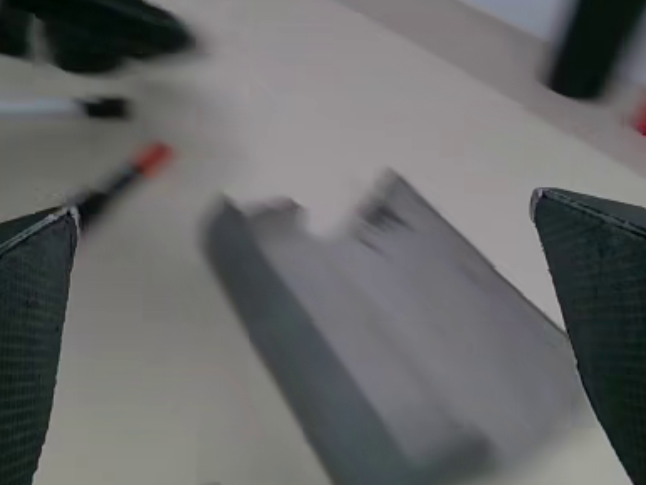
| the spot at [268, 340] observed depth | 0.287 meters. |
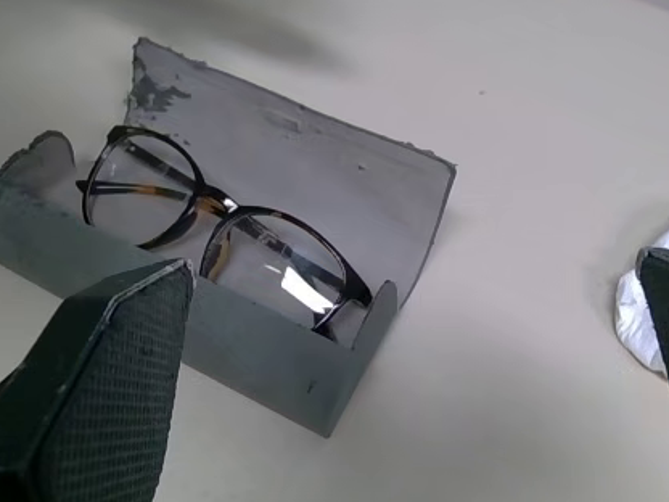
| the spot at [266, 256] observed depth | 0.260 meters. |
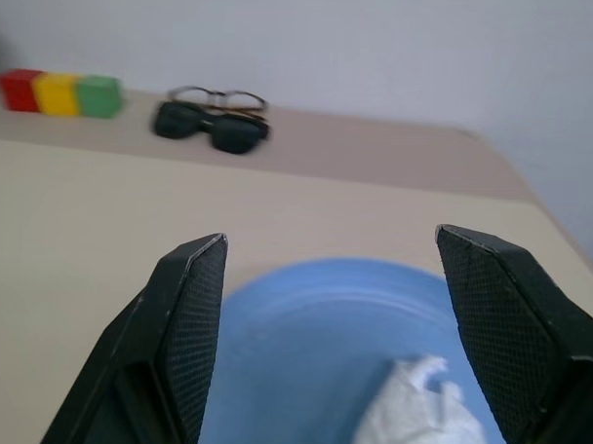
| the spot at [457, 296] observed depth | 0.091 meters. |
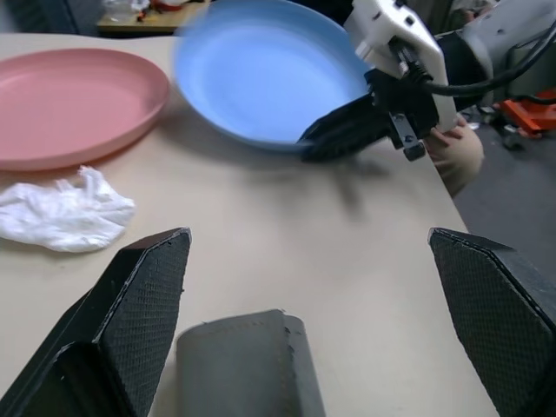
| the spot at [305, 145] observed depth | 0.277 meters. |
